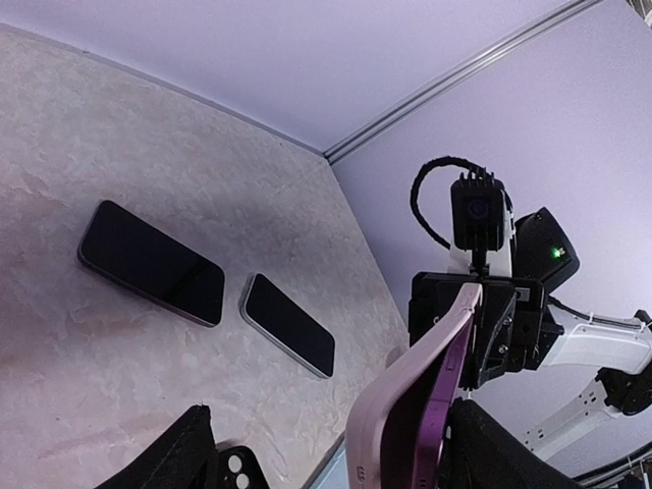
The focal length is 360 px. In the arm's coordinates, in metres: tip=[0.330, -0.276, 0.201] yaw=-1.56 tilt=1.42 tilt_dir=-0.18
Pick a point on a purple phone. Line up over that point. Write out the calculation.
Purple phone: pixel (429, 447)
Going straight down, the gripper lands at: (331, 423)
Offset right in the picture ~ 0.014 m
Offset up in the picture ~ -0.011 m
Picture right, in the arm's axes = (cos(yaw), sin(yaw)) = (cos(-1.56), sin(-1.56)) = (0.011, -1.000)
Picture up, in the arm's axes = (-sin(yaw), cos(yaw)) = (1.000, 0.011)
Move = offset right * picture right + offset up * picture up = 0.014 * (0.011, -1.000) + (-0.011) * (1.000, 0.011) = (-0.011, -0.014) m
Goal = tip + move = (0.330, -0.276) + (-0.011, -0.014) = (0.319, -0.290) m
Distance to move = sqrt((-0.011)**2 + (-0.014)**2) = 0.018 m
Already lined up (within 0.02 m)? 0.018 < 0.02, so yes
